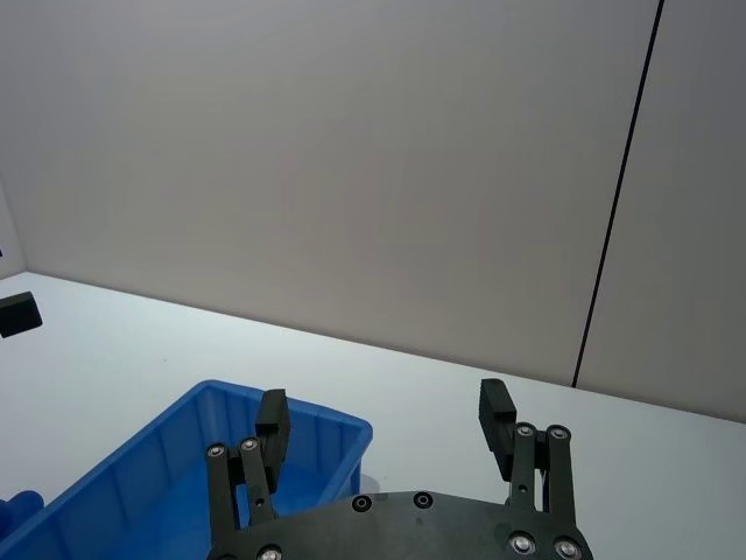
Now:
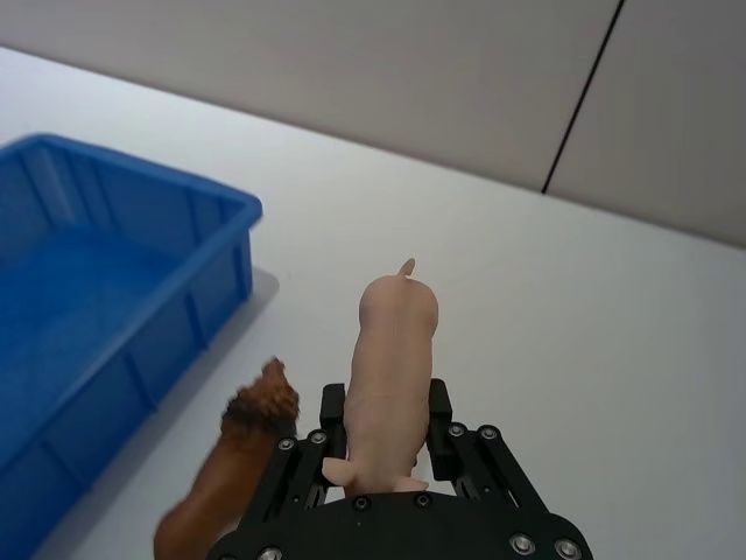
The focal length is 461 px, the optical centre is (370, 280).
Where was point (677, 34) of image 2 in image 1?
[647, 274]
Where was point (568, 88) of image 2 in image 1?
[576, 310]
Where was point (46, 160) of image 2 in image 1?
[208, 401]
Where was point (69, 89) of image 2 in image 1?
[189, 327]
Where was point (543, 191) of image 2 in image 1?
[573, 386]
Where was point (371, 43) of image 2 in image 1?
[423, 286]
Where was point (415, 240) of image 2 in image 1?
[478, 439]
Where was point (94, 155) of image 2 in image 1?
[247, 396]
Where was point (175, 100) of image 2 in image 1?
[269, 330]
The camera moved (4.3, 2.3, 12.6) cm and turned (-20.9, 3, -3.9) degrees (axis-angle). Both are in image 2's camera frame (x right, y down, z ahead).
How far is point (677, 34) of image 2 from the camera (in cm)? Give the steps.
Match in image 1: (647, 274)
Lens distortion: small
With the camera's turn undone = (647, 274) rotated by (20.9, -3, 3.9) degrees = (638, 120)
Disparity in y = 120 - 34 = 86 px
Pixels from centre = 120 - 280 = -160 px
Depth = (focal length * move down - pixels from centre * move ahead) / disparity = (461 * 2.3 - (-160) * 12.6) / 86 = (1060.3 - (-2016)) / 86 = 3076.3 / 86 = 35.8 cm
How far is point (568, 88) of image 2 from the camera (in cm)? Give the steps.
Match in image 1: (576, 310)
Lens distortion: small
With the camera's turn undone = (576, 310) rotated by (20.9, -3, 3.9) degrees = (558, 153)
Disparity in y = 153 - 88 = 65 px
Pixels from centre = 153 - 280 = -127 px
Depth = (focal length * move down - pixels from centre * move ahead) / disparity = (461 * 2.3 - (-127) * 12.6) / 65 = (1060.3 - (-1600.2)) / 65 = 2660.5 / 65 = 40.9 cm
